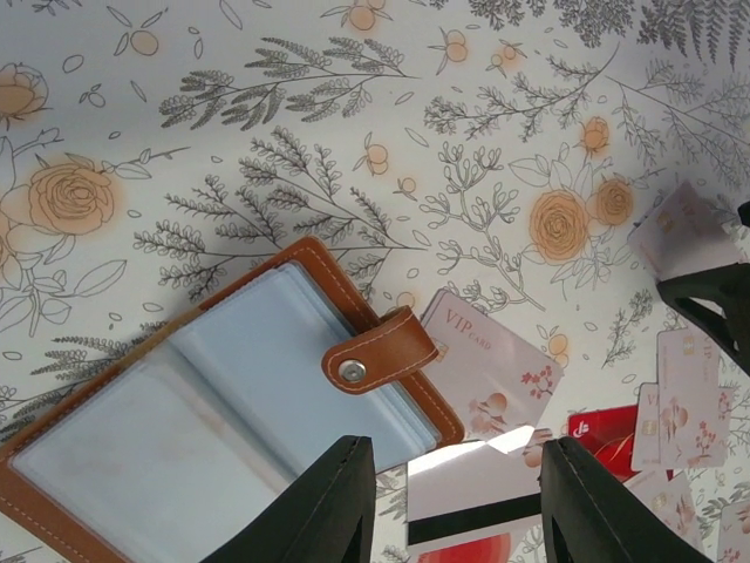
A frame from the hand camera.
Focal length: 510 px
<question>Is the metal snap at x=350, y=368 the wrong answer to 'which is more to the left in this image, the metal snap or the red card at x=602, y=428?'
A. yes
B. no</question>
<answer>B. no</answer>
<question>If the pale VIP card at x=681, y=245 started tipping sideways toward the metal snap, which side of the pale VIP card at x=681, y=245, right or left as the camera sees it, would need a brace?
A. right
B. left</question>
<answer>B. left</answer>
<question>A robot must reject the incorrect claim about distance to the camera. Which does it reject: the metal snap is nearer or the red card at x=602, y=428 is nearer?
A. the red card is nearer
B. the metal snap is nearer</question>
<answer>A. the red card is nearer</answer>
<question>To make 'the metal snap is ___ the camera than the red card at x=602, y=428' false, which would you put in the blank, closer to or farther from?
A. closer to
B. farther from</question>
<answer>B. farther from</answer>
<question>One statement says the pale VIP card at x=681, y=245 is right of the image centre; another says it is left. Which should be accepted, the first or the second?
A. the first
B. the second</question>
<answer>A. the first</answer>
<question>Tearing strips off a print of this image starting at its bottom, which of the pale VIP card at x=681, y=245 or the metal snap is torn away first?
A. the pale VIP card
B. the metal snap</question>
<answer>B. the metal snap</answer>
